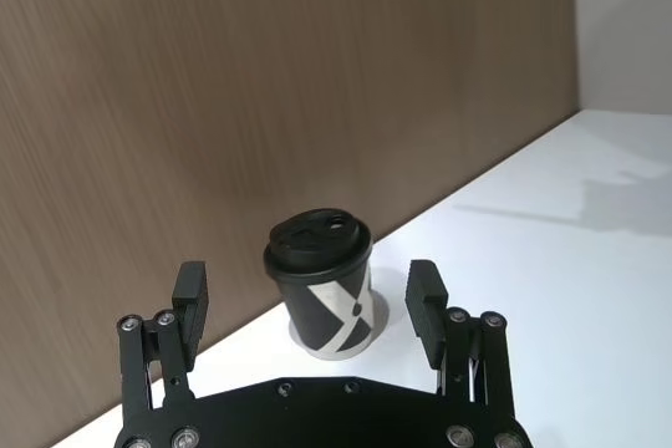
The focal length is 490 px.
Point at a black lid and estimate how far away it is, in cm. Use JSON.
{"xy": [317, 243], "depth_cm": 37.4}
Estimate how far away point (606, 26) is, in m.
0.696
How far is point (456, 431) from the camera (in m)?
0.120
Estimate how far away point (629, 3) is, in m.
0.666
